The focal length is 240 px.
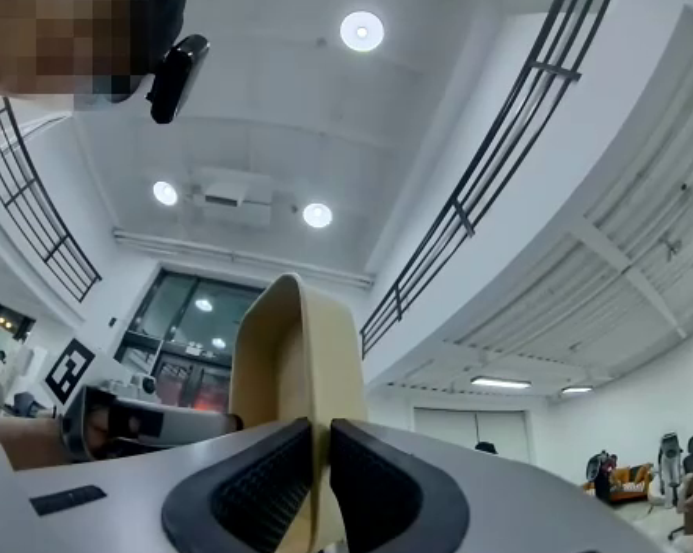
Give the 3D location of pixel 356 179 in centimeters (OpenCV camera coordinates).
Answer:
(19.3, -169.3, 404.6)

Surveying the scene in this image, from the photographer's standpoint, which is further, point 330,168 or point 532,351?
point 330,168

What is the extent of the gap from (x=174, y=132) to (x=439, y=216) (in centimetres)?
454.8

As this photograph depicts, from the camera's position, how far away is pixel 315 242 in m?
5.059

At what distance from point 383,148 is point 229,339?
438.5 centimetres

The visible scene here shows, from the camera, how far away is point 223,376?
3655 mm

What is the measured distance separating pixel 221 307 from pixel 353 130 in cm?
416.0

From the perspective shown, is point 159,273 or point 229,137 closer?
point 229,137

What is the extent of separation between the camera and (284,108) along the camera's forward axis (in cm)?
325.6

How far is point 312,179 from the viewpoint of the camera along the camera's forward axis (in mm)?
4099

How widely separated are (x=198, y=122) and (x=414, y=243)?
4.110 meters

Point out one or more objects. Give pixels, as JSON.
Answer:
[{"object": "container", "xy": [303, 370]}]

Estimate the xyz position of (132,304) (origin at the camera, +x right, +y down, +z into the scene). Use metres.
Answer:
(-4.323, 0.467, 3.691)

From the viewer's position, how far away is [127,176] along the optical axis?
3.737 meters

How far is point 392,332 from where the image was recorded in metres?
2.930

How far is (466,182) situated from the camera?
2.292 metres

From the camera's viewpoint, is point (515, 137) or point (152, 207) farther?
point (152, 207)

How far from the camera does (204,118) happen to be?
325.4cm
